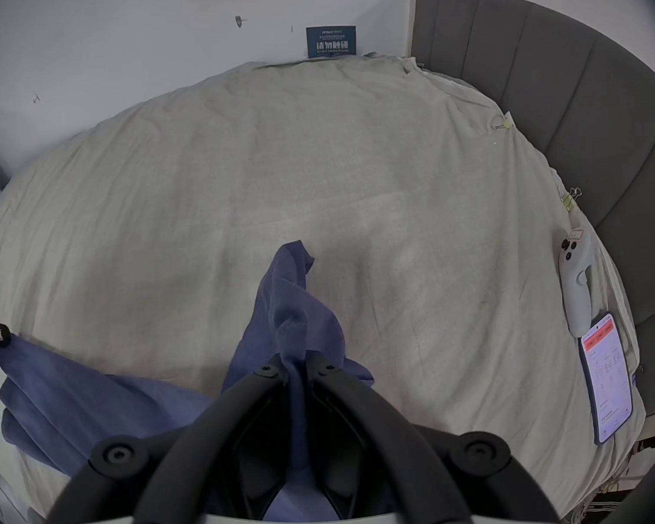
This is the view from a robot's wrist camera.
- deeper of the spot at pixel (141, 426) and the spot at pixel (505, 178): the spot at pixel (505, 178)
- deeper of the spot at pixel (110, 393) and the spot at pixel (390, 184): the spot at pixel (390, 184)
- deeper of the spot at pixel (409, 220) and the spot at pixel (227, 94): the spot at pixel (227, 94)
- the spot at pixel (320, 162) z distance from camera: 0.310 m
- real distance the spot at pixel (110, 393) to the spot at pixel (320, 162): 0.362 m
